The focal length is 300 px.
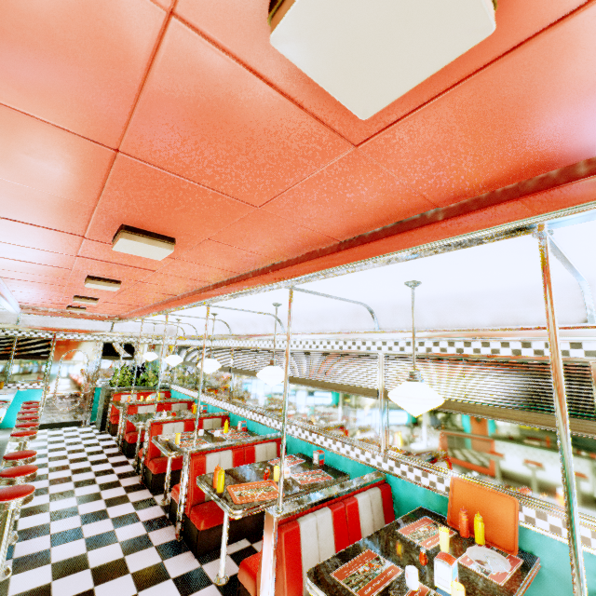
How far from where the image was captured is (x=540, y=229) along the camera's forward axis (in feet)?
4.07

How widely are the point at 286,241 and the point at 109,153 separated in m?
1.13

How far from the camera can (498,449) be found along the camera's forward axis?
9.18 feet

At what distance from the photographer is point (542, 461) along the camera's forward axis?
2.55 meters

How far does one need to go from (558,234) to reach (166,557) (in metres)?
4.90

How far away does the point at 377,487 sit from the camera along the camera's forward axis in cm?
340

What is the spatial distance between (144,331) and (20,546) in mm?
6083

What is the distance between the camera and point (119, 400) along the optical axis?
27.0 ft

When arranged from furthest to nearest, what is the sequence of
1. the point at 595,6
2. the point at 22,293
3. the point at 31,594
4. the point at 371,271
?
the point at 22,293 > the point at 31,594 > the point at 371,271 > the point at 595,6

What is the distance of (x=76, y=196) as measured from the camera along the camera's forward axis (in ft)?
5.21

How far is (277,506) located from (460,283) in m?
2.51

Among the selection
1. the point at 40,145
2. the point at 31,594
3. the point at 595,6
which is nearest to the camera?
the point at 595,6

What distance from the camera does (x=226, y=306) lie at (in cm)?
466

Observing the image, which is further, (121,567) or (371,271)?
(121,567)

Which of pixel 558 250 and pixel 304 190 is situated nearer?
pixel 304 190

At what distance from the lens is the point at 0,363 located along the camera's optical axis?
7.95m

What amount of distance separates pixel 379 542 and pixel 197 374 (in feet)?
21.9

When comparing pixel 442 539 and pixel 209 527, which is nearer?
pixel 442 539

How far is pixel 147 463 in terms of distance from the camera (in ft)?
17.7

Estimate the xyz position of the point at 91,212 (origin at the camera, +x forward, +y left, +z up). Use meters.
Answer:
(1.80, 1.25, 0.52)

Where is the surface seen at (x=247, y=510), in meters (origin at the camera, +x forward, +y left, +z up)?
(2.97, 0.51, -2.12)

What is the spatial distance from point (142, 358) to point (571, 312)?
10919 millimetres

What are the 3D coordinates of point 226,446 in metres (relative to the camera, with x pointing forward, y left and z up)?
(4.39, 1.05, -2.19)
